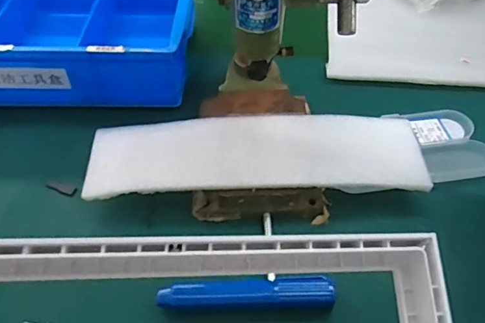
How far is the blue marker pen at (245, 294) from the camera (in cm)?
37.6
